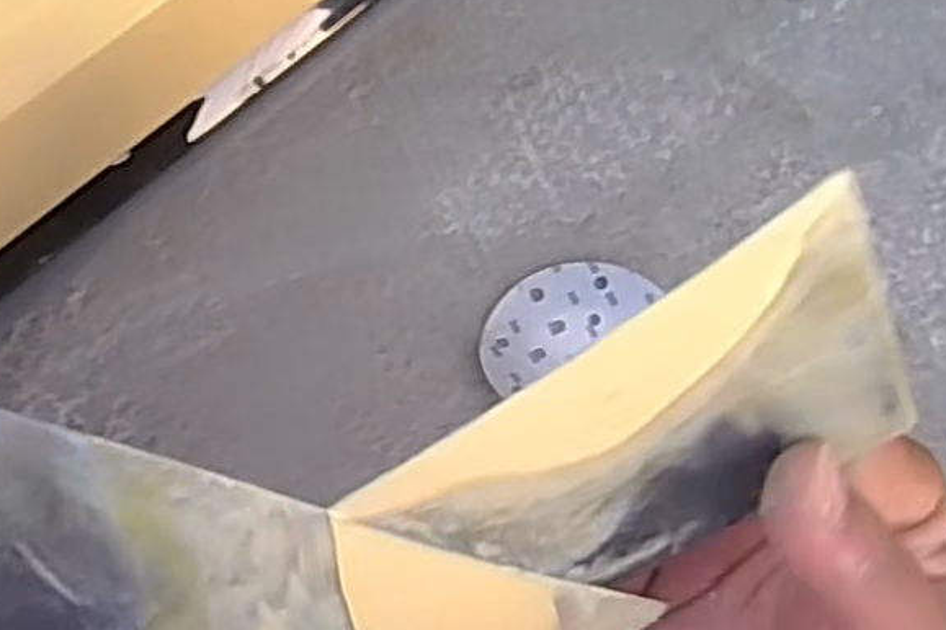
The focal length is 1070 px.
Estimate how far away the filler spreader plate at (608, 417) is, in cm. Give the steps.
Edge pixels: (341, 515), (854, 175)
Physical span ≈ 12.8 cm
Span in the image = sqrt((854 - 341)^2 + (515 - 175)^2) = 615 px
Depth = focal length * physical span / span in the image = 1070 * 12.8 / 615 = 22.3 cm
